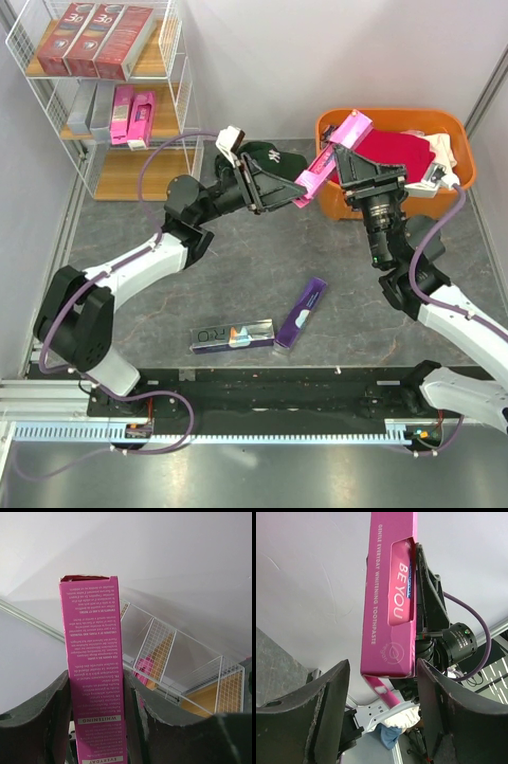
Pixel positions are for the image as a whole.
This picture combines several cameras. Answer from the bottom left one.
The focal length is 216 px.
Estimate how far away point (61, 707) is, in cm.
10.0
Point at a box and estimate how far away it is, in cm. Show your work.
Location: (91, 667)
Endpoints: (69, 677), (123, 674)
Apparent size = √((123 - 69)² + (677 - 674)²) = 54 px
True size ≈ 3.2 cm
Distance from the camera = focal length · true size / apparent size = 216 · 3.2 / 54 = 12.8 cm
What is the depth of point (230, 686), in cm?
64.8
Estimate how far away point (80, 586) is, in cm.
11.6
